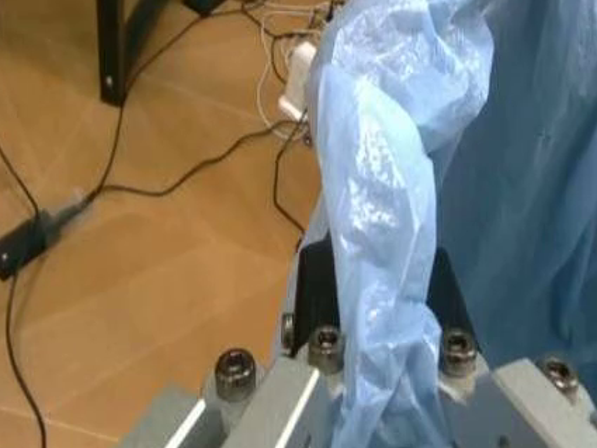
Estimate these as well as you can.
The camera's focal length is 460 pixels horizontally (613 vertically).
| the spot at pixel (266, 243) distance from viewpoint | 1117 mm |
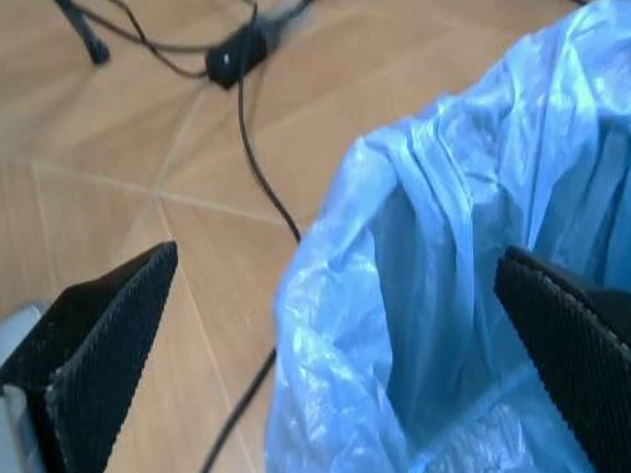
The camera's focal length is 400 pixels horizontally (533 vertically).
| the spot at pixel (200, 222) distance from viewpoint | 522 mm |
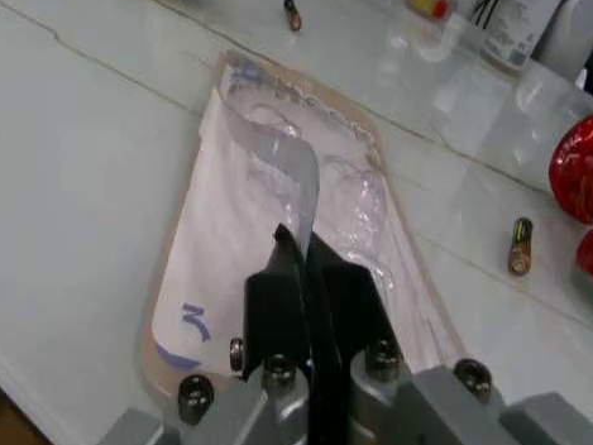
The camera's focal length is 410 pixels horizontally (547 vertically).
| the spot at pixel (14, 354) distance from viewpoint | 98 mm |
